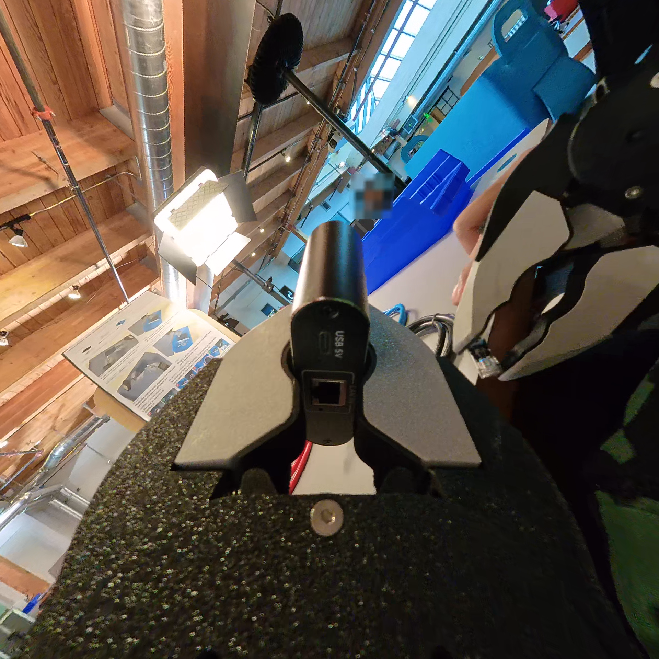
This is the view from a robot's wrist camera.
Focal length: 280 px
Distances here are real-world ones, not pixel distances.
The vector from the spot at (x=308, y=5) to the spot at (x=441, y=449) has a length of 18.5 ft.
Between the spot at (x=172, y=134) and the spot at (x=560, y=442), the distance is 11.6 ft.
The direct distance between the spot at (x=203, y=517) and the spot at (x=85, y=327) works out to 17.1 ft.
